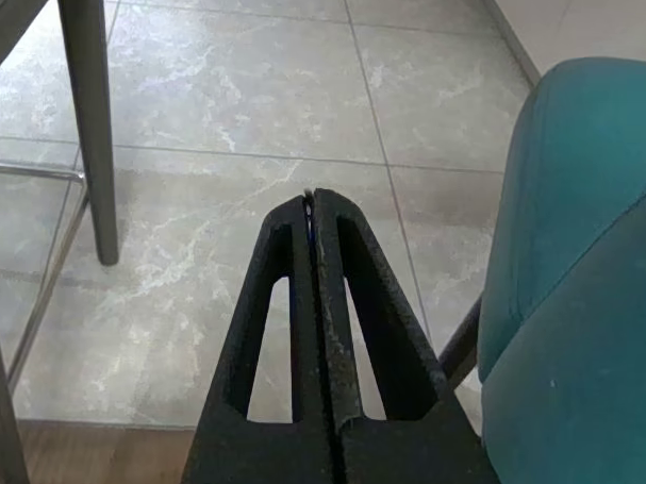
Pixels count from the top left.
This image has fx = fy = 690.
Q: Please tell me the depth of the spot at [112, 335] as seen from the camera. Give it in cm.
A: 97.0 centimetres
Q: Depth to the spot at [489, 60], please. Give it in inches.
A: 69.2 inches
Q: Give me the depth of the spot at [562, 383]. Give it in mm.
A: 239 millimetres
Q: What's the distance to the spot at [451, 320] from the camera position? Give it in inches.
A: 43.7 inches
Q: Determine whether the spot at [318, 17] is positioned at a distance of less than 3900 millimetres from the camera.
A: yes
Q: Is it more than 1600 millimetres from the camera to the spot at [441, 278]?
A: no
